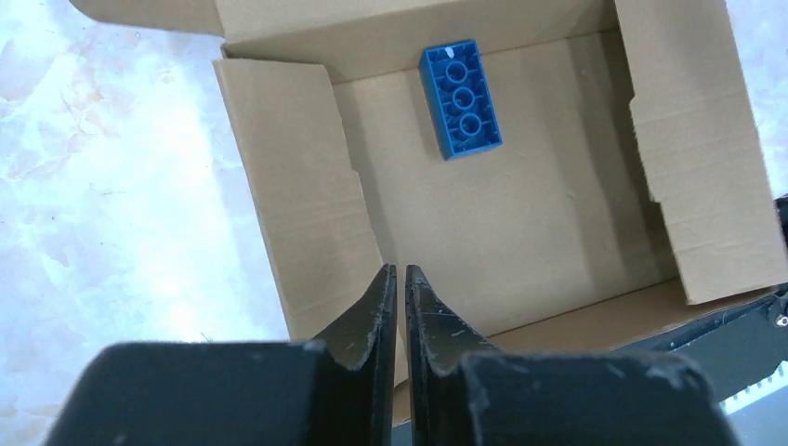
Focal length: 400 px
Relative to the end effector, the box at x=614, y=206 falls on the right.
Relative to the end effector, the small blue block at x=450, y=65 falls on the right.
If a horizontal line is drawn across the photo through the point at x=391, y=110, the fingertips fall below it.
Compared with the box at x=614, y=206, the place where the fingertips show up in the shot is lower.
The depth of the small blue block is 23.3 centimeters.
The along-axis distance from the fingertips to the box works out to 10.9 centimeters.
